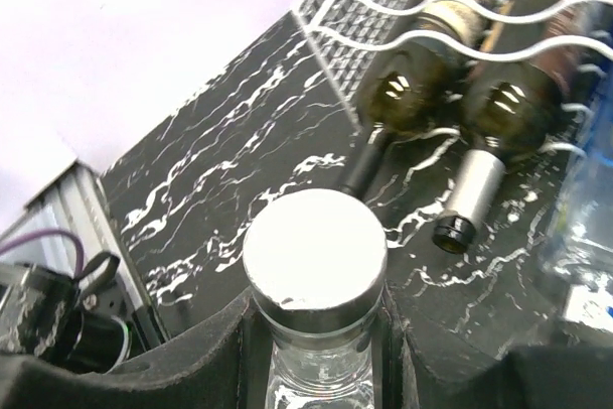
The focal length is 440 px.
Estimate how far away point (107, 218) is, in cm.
53.0
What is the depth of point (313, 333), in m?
0.101
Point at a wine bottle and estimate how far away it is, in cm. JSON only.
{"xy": [400, 97], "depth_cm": 34.8}
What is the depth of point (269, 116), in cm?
50.1
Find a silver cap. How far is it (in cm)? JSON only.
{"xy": [314, 253], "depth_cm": 9.8}
